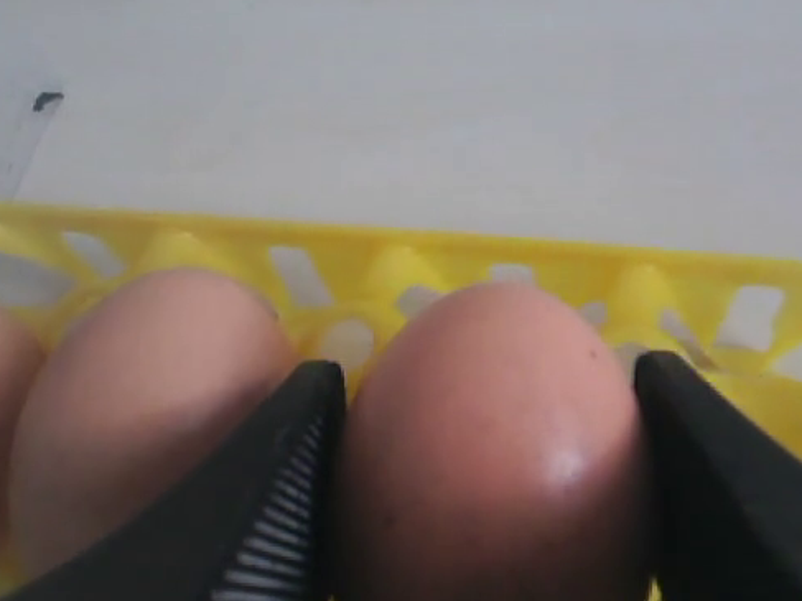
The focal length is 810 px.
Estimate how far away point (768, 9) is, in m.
0.218
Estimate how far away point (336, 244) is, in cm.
16.6
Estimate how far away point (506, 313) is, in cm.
10.4
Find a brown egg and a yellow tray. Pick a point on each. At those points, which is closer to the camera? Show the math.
Brown egg: pixel (496, 471), depth ~ 9.0 cm
Yellow tray: pixel (784, 305), depth ~ 17.2 cm
Compare the depths: 9.0 < 17.2
Closer: brown egg
